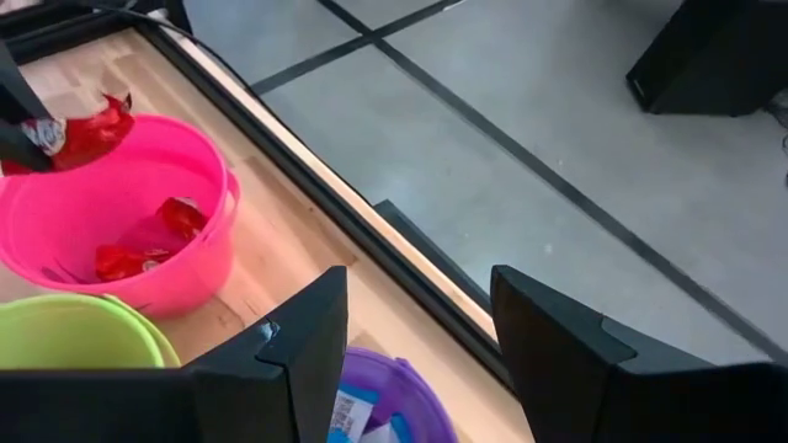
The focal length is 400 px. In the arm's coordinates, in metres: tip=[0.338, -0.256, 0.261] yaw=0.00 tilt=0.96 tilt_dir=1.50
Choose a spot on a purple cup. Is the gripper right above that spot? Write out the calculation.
Purple cup: at (373, 373)
Spot straight below the gripper: (376, 413)
Error right in the image ≈ -0.005 m
Error up in the image ≈ 0.017 m
Image right, in the arm's axes = (cos(yaw), sin(yaw)) = (cos(0.00), sin(0.00)) = (1.000, 0.000)
Image up, in the arm's axes = (-sin(yaw), cos(yaw)) = (0.000, 1.000)
Move = error right · image right + error up · image up = -0.005 · (1.000, 0.000) + 0.017 · (0.000, 1.000) = (-0.005, 0.017) m
Target = tip + move = (0.338, -0.256) + (-0.005, 0.017) = (0.333, -0.239) m
Length of the move = √((-0.005)² + 0.017²) = 0.018 m
Lined up (within 0.02 m)? 0.018 < 0.02, so yes
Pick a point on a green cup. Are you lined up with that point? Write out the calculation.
Green cup: at (67, 331)
Spot straight below the gripper: (376, 413)
Error right in the image ≈ -0.206 m
Error up in the image ≈ 0.040 m
Image right, in the arm's axes = (cos(yaw), sin(yaw)) = (cos(0.00), sin(0.00)) = (1.000, 0.000)
Image up, in the arm's axes = (-sin(yaw), cos(yaw)) = (0.000, 1.000)
Move = error right · image right + error up · image up = -0.206 · (1.000, 0.000) + 0.040 · (0.000, 1.000) = (-0.206, 0.040) m
Target = tip + move = (0.338, -0.256) + (-0.206, 0.040) = (0.132, -0.216) m
Length of the move = √((-0.206)² + 0.040²) = 0.210 m
Lined up (within 0.02 m)? 0.210 ≥ 0.02, so no
